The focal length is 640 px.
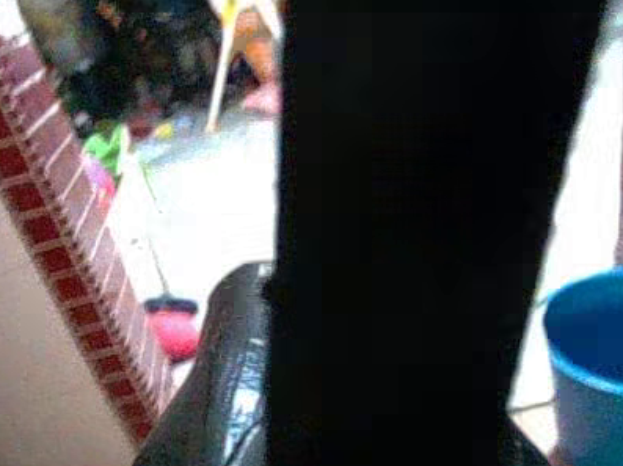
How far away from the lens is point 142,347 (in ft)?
3.436

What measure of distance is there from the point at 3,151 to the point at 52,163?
0.079m

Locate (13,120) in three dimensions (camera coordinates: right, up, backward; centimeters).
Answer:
(-37.2, 14.1, -78.9)

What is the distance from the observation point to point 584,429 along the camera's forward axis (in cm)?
88.9

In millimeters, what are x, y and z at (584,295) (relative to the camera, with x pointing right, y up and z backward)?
(416, -97, -996)

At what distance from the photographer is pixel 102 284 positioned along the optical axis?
935 mm

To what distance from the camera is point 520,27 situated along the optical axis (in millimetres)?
40

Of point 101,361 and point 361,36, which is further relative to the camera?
point 101,361

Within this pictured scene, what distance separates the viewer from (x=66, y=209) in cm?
87.7

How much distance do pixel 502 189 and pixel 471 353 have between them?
13 millimetres

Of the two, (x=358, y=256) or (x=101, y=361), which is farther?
(x=101, y=361)

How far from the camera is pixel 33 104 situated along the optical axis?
0.863 meters

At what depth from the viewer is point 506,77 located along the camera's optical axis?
0.041m

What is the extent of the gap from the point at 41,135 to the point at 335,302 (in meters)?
0.906

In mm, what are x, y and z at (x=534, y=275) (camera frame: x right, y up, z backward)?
(16, -3, -48)

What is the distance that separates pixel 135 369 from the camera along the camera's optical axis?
0.988 meters

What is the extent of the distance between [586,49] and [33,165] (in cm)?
86.4

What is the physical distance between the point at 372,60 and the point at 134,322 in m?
1.062

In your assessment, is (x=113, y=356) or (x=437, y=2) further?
(x=113, y=356)

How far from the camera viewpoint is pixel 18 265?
876 millimetres
